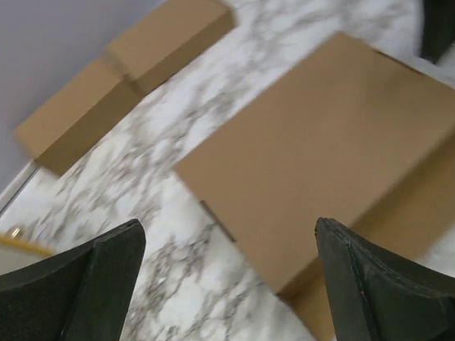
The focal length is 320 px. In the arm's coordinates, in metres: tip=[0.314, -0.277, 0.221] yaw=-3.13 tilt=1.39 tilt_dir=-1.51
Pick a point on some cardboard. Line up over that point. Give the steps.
Cardboard: at (358, 140)
Going straight down, the gripper lands at: (284, 287)
Offset right in the image ~ 0.083 m
Offset up in the image ~ 0.130 m
Image right, in the arm's axes = (cos(yaw), sin(yaw)) = (cos(-3.13), sin(-3.13)) = (-1.000, -0.012)
Image up, in the arm's axes = (-sin(yaw), cos(yaw)) = (0.012, -1.000)
Move = offset right * image right + offset up * image up = 0.083 * (-1.000, -0.012) + 0.130 * (0.012, -1.000) = (-0.081, -0.131) m
Goal = tip + move = (0.314, -0.277) + (-0.081, -0.131) = (0.233, -0.408) m
Distance to move = sqrt((-0.081)**2 + (-0.131)**2) = 0.154 m
Already lined up (within 0.02 m)? 0.154 >= 0.02, so no
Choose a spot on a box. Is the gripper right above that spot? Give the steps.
Box: at (80, 114)
Going straight down, the gripper lands at: (284, 287)
Offset right in the image ~ -0.284 m
Offset up in the image ~ 0.264 m
Image right, in the arm's axes = (cos(yaw), sin(yaw)) = (cos(-3.13), sin(-3.13)) = (-1.000, -0.012)
Image up, in the arm's axes = (-sin(yaw), cos(yaw)) = (0.012, -1.000)
Move = offset right * image right + offset up * image up = -0.284 * (-1.000, -0.012) + 0.264 * (0.012, -1.000) = (0.287, -0.261) m
Goal = tip + move = (0.314, -0.277) + (0.287, -0.261) = (0.601, -0.538) m
Distance to move = sqrt(0.287**2 + (-0.261)**2) = 0.388 m
Lined up (within 0.02 m)? 0.388 >= 0.02, so no
